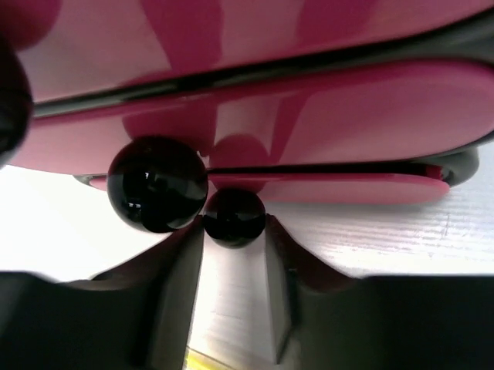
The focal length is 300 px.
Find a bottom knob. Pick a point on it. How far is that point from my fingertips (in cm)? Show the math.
Where the fingertips would meet: at (234, 223), depth ≈ 14.9 cm
Bottom knob: at (234, 217), depth ≈ 13.3 cm
Forward = object depth − fingertip depth = 13.3 − 14.9 = -1.6 cm
Right of the fingertips ≈ 0.1 cm
Down from the fingertips ≈ -0.4 cm
Straight-line distance = √(forward² + right² + down²) = √((-1.6)² + 0.1² + (-0.4)²) = 1.7 cm
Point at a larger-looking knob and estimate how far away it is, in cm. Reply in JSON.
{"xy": [157, 183], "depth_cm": 8.3}
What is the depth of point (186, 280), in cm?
10.5
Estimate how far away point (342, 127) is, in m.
0.076
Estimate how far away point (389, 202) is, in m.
0.134
